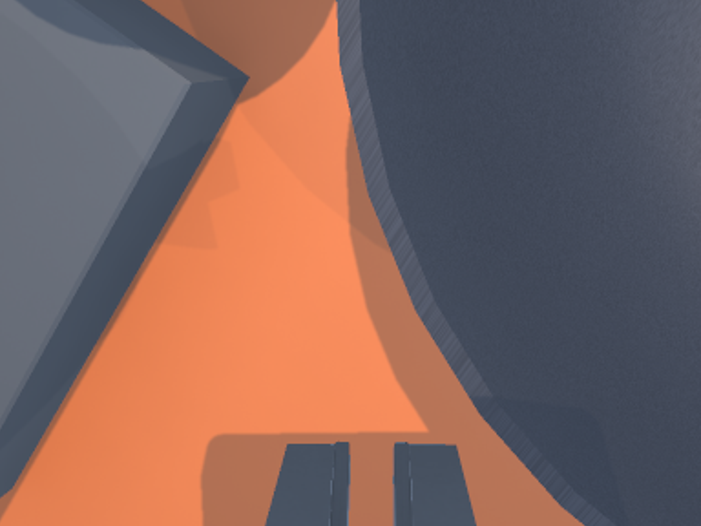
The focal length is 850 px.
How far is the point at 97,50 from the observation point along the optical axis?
165 millimetres

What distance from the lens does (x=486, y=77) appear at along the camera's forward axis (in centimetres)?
14.1

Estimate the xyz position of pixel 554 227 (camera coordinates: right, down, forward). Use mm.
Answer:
(36, -6, 149)

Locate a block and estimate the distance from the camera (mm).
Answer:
(10, 241), 181 mm

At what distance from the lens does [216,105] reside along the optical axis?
18.4cm

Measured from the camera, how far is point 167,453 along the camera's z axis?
22.4 centimetres

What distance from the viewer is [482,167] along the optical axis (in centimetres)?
13.9

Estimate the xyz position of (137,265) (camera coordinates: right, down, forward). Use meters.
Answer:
(-0.051, 0.001, 0.209)

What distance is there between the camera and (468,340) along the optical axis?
116 mm

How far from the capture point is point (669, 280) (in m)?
0.158

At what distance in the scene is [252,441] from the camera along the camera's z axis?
0.711 feet
